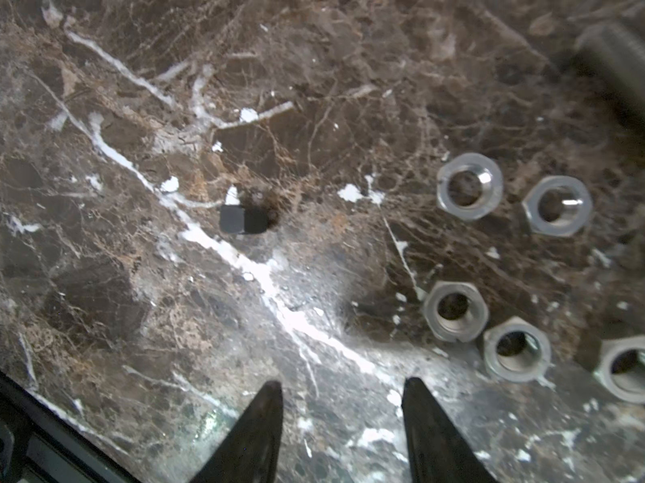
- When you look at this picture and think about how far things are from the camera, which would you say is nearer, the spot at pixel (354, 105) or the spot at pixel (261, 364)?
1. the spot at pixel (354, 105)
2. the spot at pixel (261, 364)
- 1
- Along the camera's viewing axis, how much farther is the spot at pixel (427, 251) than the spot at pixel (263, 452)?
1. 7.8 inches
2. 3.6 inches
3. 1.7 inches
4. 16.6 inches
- 3
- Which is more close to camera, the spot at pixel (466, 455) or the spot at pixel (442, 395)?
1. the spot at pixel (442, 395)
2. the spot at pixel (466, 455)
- 2
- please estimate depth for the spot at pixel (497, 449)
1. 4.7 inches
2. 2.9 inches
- 1
